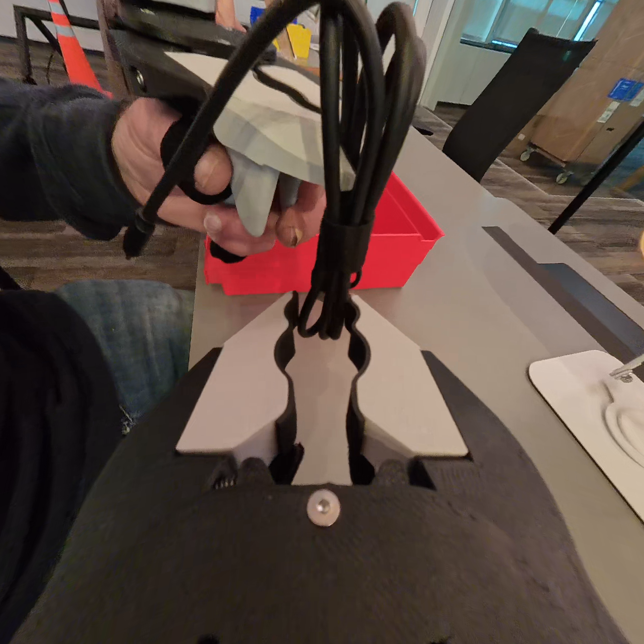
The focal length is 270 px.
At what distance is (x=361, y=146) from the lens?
86 millimetres

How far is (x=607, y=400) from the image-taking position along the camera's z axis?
1.108 ft

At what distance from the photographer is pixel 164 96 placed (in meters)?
0.102

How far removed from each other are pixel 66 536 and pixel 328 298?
26.9 cm

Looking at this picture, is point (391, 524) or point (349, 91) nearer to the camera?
point (391, 524)

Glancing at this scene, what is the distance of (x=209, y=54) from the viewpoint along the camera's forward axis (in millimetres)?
123

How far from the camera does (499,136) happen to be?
953 millimetres

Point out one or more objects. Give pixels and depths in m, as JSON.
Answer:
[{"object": "black strap", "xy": [344, 240], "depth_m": 0.093}, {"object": "red bin", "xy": [401, 251], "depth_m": 0.350}]

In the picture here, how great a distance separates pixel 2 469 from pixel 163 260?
137.5cm

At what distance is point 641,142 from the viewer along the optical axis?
12.510 feet

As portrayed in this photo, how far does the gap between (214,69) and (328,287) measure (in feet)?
0.313

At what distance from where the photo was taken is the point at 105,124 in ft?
0.549

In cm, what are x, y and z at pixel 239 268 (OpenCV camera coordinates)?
(-9.6, -6.3, 31.8)

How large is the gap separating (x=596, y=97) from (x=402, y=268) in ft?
12.684

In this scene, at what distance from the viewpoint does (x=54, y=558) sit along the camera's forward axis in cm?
19.1

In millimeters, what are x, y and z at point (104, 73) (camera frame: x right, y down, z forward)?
(-2426, -2773, 3013)

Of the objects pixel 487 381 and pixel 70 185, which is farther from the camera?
pixel 487 381
